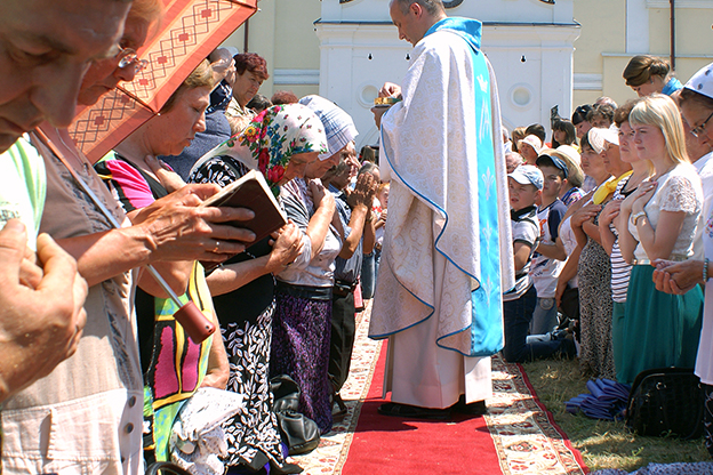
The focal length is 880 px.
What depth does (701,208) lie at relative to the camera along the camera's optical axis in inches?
186

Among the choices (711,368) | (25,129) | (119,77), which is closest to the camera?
(25,129)

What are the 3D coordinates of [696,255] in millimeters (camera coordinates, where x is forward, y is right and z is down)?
(4344, 1679, 87)

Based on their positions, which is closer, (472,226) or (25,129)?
(25,129)

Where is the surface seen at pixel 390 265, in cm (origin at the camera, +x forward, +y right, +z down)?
(558, 21, 17)

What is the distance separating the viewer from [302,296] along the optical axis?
15.9 ft

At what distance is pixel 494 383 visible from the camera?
6.82 m

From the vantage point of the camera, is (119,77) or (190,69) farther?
(190,69)

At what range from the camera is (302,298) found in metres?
4.85

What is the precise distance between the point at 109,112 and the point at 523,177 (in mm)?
5265

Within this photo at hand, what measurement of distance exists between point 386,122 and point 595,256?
1.97m

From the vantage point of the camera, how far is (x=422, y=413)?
5.62 meters

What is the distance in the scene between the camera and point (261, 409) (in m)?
4.26

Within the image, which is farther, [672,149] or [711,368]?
[672,149]

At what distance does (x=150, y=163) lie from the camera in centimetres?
313

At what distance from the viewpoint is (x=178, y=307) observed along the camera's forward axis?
99.7 inches

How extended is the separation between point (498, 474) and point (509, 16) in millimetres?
20667

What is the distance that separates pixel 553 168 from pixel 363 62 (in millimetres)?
16139

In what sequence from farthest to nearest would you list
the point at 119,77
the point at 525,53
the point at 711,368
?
the point at 525,53 → the point at 711,368 → the point at 119,77

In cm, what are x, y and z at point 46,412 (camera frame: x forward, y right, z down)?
(176, -61, 34)

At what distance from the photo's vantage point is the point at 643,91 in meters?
7.00

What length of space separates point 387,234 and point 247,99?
2.23 metres

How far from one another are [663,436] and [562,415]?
2.70 feet
